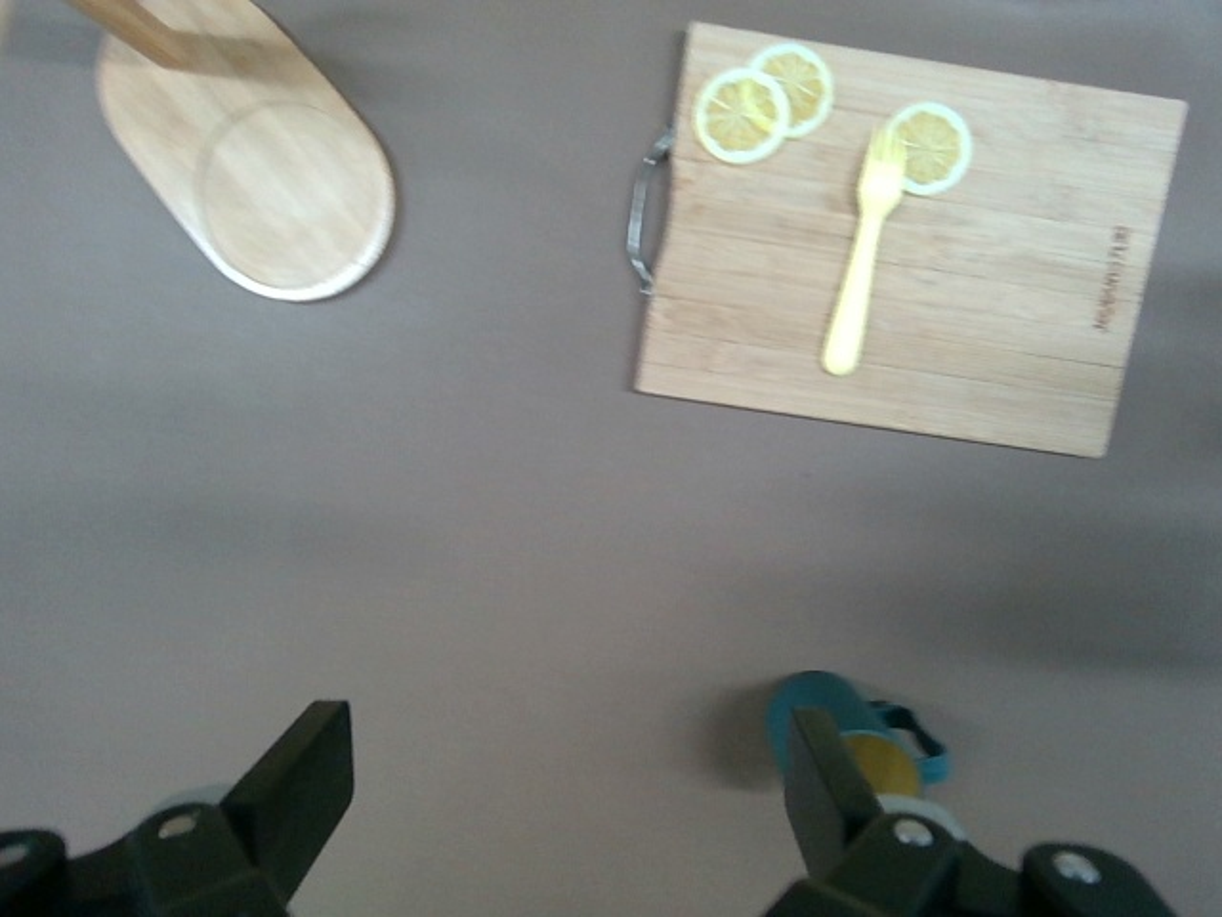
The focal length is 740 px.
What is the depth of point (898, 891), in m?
0.092
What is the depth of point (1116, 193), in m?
0.489
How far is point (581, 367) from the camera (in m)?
0.515
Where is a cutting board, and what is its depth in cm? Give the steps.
Location: (1012, 276)
Opposite edges: (666, 206), (1145, 284)
Size in the image = √((1145 − 666)² + (284 − 206)²) = 485 px
Real size ≈ 32.9 cm
Depth = focal length × real size / size in the image = 740 × 32.9 / 485 = 50.2 cm
